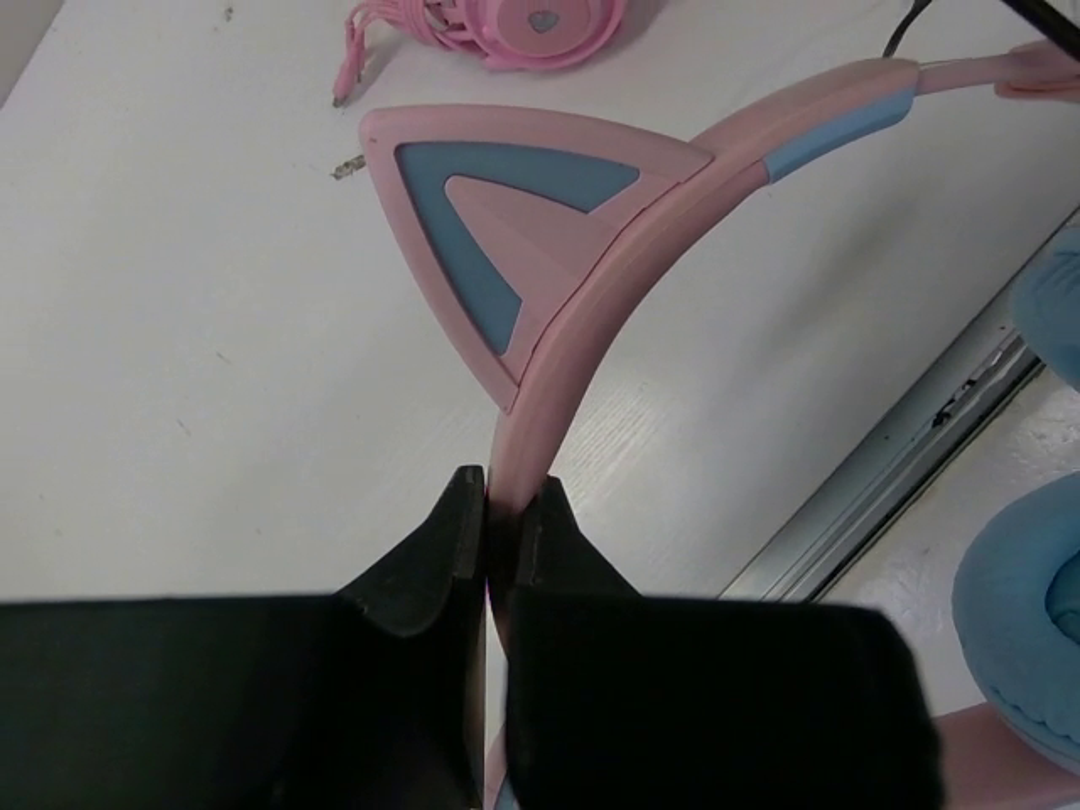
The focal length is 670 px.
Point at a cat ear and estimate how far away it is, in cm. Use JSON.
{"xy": [508, 201], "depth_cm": 10.4}
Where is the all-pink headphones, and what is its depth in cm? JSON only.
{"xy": [518, 34], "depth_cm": 38.5}
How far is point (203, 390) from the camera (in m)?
0.508
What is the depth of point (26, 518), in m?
0.552
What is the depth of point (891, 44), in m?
0.386
